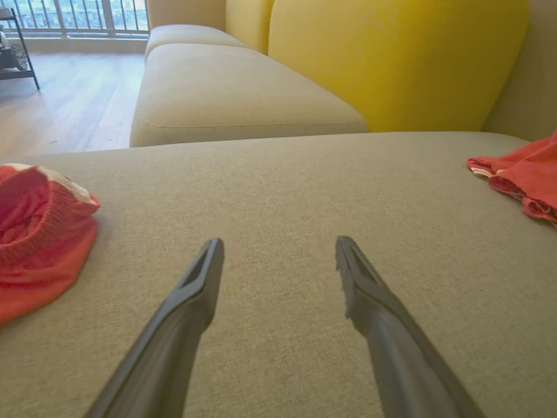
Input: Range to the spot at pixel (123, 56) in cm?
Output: Maybe 297.1 cm.
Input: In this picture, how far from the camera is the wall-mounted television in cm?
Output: I can't find the wall-mounted television in this picture.
